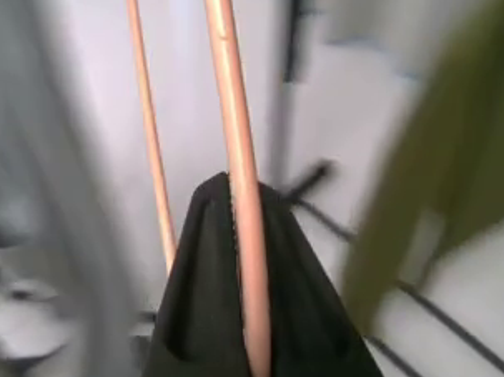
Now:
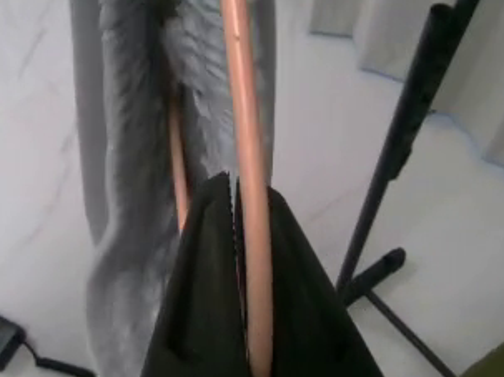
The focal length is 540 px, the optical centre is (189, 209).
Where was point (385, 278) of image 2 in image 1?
[316, 185]
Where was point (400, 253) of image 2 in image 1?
[327, 163]
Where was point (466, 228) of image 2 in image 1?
[386, 135]
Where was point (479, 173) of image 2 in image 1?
[396, 86]
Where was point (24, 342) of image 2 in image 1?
out of view
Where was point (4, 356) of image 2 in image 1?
out of view
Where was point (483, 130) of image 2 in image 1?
[396, 46]
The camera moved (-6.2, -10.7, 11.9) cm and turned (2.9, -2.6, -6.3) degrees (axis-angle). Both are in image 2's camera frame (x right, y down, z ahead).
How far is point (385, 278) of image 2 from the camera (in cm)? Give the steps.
In image 1: (316, 185)
Lens distortion: small
Without the rotation = (316, 185) rotated by (-2.9, 2.6, 6.3) degrees = (342, 228)
Disparity in y = 228 - 278 = -50 px
Pixels from centre = 228 - 209 = 19 px
Depth = (focal length * move down - pixels from centre * move ahead) / disparity = (540 * (-10.7) - 19 * 11.9) / (-50) = (-5778 - 226.1) / (-50) = -6004.1 / (-50) = 120.1 cm
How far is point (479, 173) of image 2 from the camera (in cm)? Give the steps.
In image 1: (396, 86)
Lens distortion: small
Without the rotation = (396, 86) rotated by (-2.9, 2.6, 6.3) degrees = (433, 137)
Disparity in x = 433 - 479 = -46 px
Pixels from centre = 433 - 189 = 244 px
Depth = (focal length * move right - pixels from centre * move ahead) / disparity = (540 * (-6.2) - 244 * 11.9) / (-46) = (-3348 - 2903.6) / (-46) = -6251.6 / (-46) = 135.9 cm
